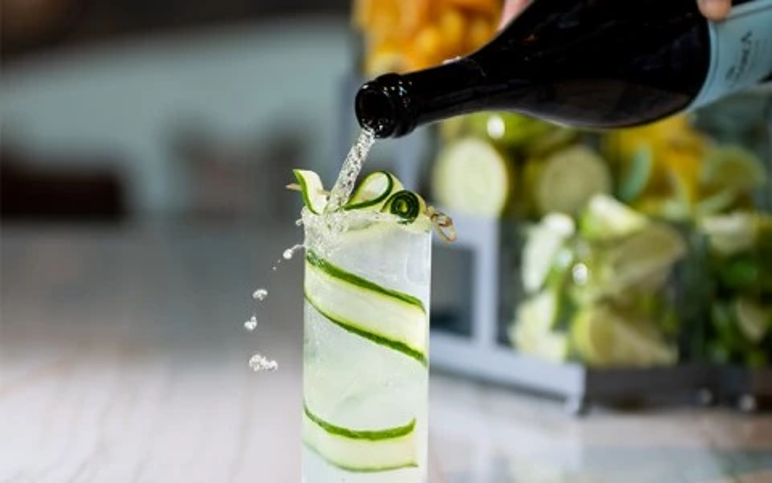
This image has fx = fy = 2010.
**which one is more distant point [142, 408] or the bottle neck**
Point [142, 408] lies farther out.

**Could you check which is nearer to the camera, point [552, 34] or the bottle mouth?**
The bottle mouth is nearer the lens.

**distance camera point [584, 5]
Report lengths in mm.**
Estimated at 1172 mm.

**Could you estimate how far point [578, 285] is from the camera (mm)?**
1295 mm or so.

